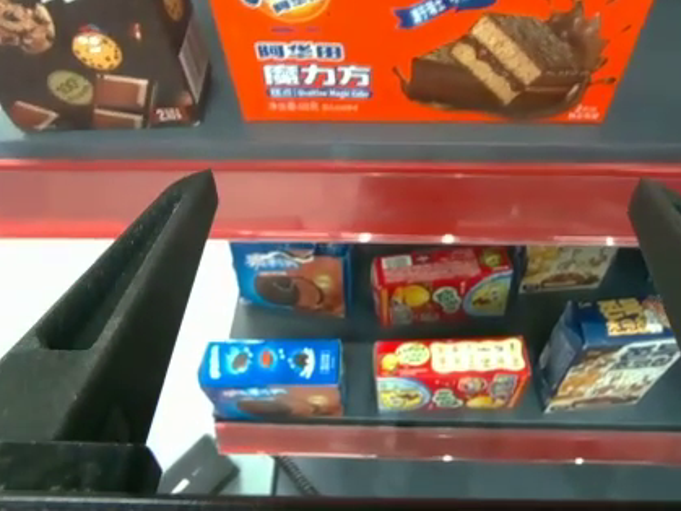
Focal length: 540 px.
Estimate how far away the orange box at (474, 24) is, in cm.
20.0
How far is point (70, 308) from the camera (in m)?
0.085
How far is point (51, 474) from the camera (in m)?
0.065
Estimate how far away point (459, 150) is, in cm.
22.6
